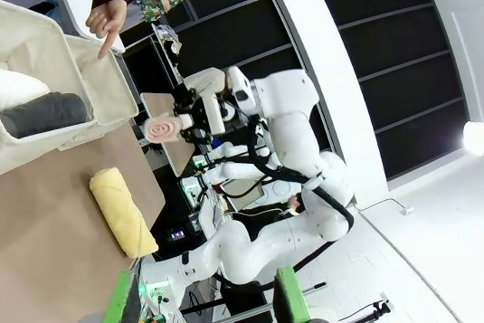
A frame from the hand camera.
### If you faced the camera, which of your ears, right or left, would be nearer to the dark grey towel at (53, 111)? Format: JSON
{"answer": "right"}

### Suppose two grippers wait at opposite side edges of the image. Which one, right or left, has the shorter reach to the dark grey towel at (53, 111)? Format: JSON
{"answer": "left"}

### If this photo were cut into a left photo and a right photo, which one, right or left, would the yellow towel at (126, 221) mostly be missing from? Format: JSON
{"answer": "right"}

